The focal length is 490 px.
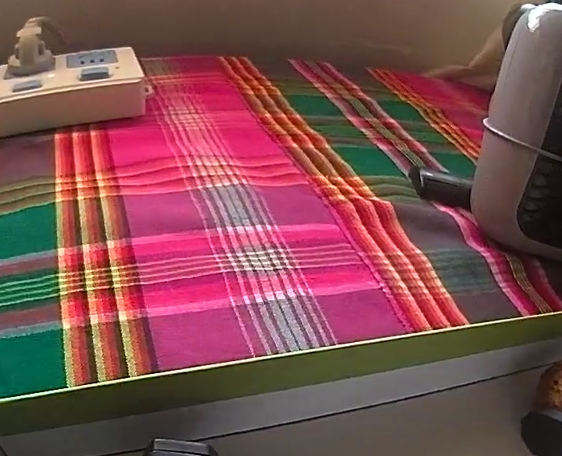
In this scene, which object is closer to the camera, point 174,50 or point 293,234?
point 293,234

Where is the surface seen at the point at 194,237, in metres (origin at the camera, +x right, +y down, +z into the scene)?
(-0.036, 0.004, 0.205)

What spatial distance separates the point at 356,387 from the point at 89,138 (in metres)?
0.20

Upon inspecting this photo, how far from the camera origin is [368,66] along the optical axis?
0.46 meters

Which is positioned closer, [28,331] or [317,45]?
[28,331]

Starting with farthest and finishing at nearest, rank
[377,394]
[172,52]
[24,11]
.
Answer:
[172,52]
[24,11]
[377,394]

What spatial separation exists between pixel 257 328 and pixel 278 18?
1.196 feet

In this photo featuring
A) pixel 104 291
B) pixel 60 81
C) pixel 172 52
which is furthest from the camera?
pixel 172 52

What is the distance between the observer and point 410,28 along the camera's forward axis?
481mm

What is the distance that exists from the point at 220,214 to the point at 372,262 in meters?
0.07

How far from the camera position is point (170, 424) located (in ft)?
0.39

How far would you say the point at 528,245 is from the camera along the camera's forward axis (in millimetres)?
236

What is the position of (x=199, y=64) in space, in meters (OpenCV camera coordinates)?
(-0.059, -0.136, 0.384)

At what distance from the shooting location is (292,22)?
0.45m

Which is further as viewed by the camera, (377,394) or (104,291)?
(104,291)

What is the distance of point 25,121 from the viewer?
261 mm

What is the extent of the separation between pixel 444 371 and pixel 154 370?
9.5 cm

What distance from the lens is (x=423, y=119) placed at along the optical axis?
0.37 m

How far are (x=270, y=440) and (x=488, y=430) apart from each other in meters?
0.08

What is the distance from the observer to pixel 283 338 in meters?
0.17

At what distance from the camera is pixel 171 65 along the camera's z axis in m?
0.38

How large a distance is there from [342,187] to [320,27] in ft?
0.89

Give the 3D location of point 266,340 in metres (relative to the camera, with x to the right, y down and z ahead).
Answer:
(-0.005, 0.039, 0.166)
